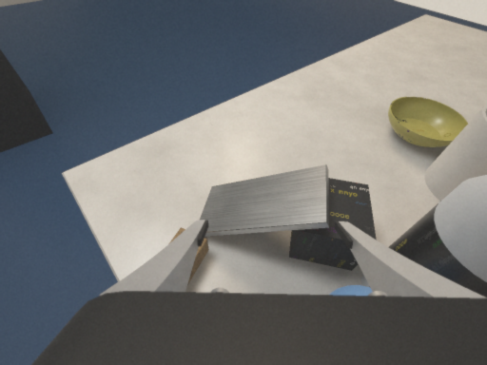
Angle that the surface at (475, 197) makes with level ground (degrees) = 62
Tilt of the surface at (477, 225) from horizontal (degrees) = 62
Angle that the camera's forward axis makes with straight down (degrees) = 39
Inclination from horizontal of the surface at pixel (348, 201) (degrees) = 0
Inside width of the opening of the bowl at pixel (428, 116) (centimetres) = 10
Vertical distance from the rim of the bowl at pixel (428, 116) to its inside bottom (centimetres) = 3
